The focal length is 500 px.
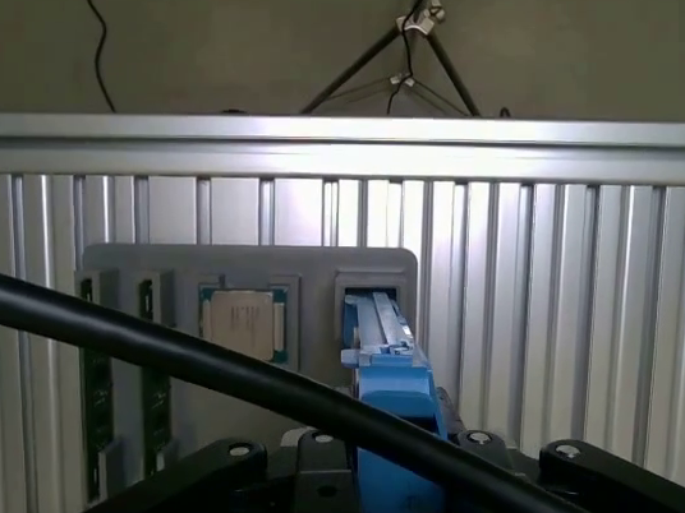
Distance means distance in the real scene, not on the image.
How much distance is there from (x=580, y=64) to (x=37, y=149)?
3.796 ft

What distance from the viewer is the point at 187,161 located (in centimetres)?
31.6

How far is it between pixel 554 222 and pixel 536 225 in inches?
0.44

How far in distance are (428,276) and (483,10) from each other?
1.042 meters

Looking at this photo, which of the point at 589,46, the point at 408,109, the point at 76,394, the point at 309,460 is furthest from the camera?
the point at 589,46

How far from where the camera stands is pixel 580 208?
12.10 inches

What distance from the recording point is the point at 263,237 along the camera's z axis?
31.5cm

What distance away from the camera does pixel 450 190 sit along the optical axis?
12.21 inches

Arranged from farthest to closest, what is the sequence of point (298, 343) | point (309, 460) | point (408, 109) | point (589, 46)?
point (589, 46), point (408, 109), point (298, 343), point (309, 460)

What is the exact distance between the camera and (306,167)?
1.026 ft

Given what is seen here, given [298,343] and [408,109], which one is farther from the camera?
[408,109]

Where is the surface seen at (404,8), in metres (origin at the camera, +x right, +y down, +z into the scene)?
(0.138, -0.554, 1.129)

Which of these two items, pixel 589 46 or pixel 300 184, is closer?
pixel 300 184

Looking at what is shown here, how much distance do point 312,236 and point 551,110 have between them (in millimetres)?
1011

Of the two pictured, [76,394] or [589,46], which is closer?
[76,394]

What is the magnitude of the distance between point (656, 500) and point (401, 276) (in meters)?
0.222

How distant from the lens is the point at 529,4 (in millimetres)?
1140

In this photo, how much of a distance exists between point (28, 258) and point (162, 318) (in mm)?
107

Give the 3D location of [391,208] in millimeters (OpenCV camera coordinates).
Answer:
(31, -29, 312)

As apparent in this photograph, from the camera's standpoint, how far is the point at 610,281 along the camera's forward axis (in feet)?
1.013

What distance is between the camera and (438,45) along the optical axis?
77.2 centimetres

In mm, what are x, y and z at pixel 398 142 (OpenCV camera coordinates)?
(34, -70, 311)

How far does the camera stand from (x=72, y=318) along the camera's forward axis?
0.070 meters
